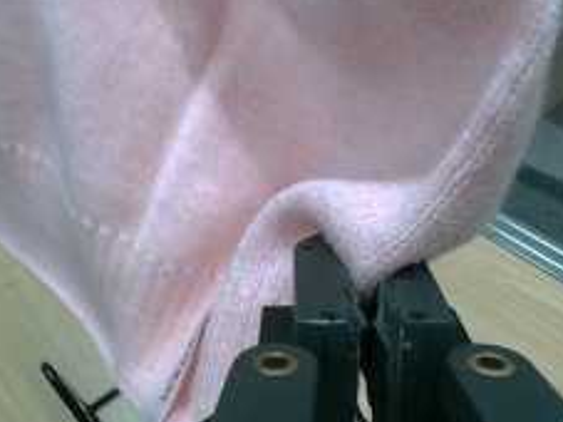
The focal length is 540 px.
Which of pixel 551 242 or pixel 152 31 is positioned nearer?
pixel 152 31

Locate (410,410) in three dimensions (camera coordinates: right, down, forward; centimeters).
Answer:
(1.9, 2.9, 7.7)

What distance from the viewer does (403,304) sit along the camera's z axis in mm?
80

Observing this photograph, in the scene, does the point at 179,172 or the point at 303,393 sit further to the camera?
the point at 179,172

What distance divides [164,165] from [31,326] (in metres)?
0.303

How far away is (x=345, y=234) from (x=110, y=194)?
0.308 ft

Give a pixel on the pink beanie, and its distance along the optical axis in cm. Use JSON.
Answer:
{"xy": [254, 105], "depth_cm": 13.8}

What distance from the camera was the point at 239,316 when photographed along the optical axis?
0.433 ft

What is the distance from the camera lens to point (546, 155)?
1.385m

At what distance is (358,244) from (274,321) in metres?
0.019

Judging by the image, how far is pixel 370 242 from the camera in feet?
0.297

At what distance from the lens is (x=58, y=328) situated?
1.303 feet

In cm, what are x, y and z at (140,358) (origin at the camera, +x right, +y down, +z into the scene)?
(-4.5, 4.8, 17.4)

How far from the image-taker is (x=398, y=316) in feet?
0.258

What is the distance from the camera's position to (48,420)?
0.346 m

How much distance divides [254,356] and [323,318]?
0.013 meters

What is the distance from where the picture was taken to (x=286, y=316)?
89 mm
